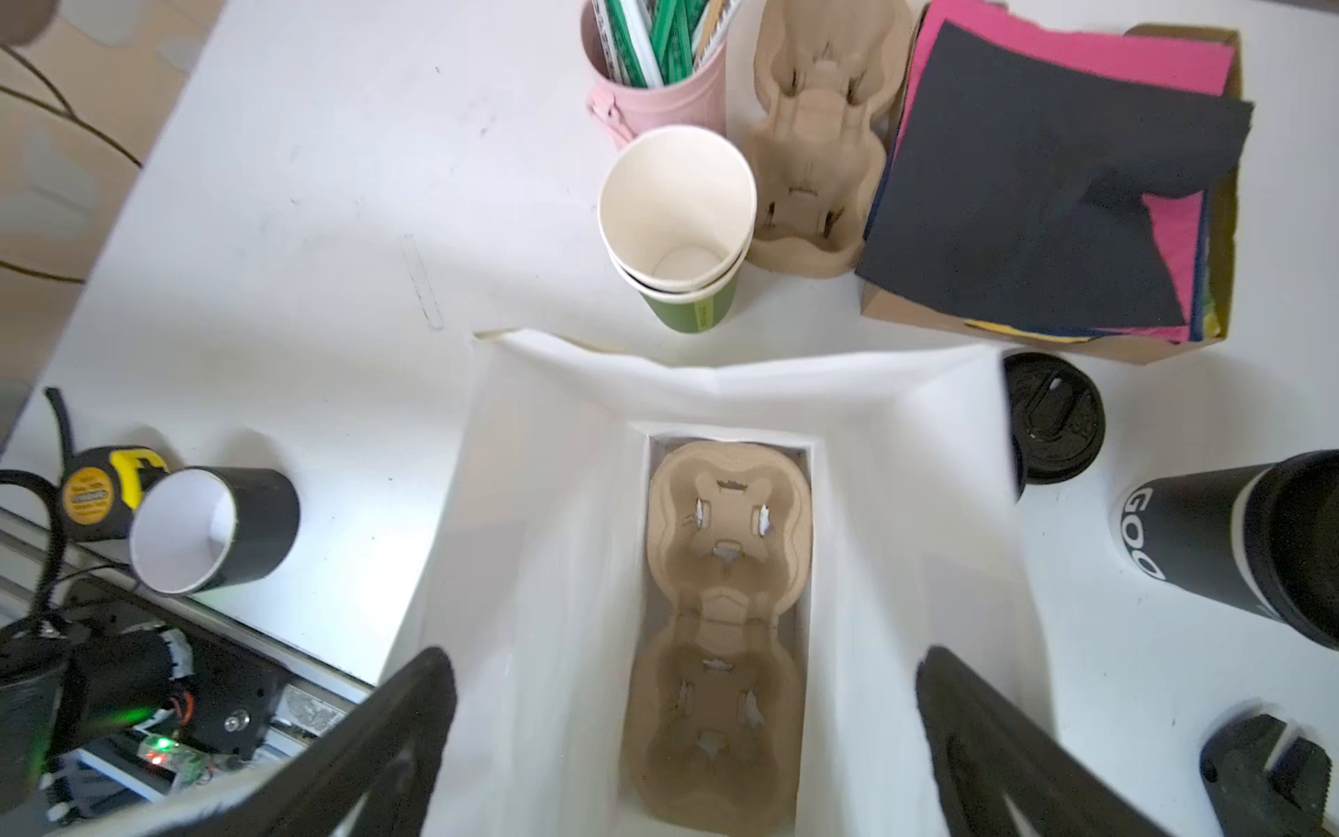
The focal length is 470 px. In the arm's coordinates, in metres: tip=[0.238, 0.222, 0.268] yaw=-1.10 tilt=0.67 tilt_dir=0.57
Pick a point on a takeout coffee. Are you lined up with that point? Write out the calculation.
Takeout coffee: at (1233, 536)
Going straight down, the gripper lands at: (710, 553)
Gap right in the picture ≈ 0.267 m
Gap up in the picture ≈ 0.015 m
Picture right, in the arm's axes = (cos(yaw), sin(yaw)) = (cos(-1.10), sin(-1.10)) = (0.454, -0.891)
Picture up, in the arm's axes = (-sin(yaw), cos(yaw)) = (0.891, 0.454)
Move = gap right × picture right + gap up × picture up = 0.267 × (0.454, -0.891) + 0.015 × (0.891, 0.454) = (0.135, -0.231) m
New position = tip + move = (0.238, 0.222) + (0.135, -0.231) = (0.373, -0.009) m
Distance to move = √(0.135² + (-0.231)²) = 0.268 m
Lined up (within 0.02 m)? 0.268 ≥ 0.02, so no
